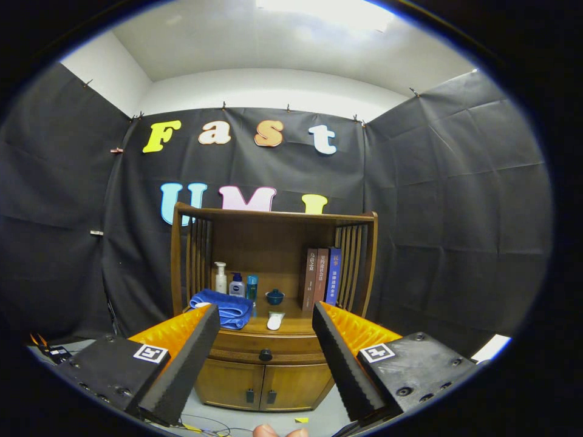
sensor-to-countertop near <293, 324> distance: 53.7 cm.
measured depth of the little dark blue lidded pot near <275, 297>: 69.3 cm.
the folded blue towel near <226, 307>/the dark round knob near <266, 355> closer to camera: The dark round knob.
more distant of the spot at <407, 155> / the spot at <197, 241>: The spot at <407, 155>.
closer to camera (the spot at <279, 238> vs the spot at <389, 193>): The spot at <279, 238>.
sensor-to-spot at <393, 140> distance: 113.1 cm.
